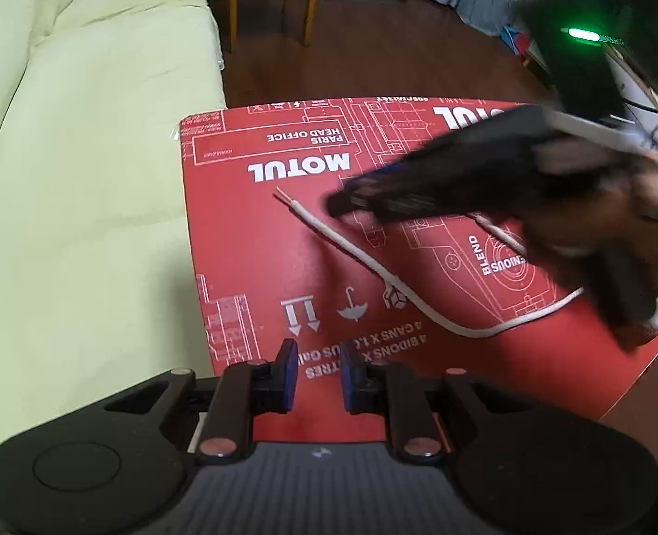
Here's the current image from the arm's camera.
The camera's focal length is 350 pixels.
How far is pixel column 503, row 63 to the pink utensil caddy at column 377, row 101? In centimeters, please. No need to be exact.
not in frame

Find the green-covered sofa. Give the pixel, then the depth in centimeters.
column 71, row 197, 49 cm

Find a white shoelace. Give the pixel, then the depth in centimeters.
column 352, row 249, 26 cm

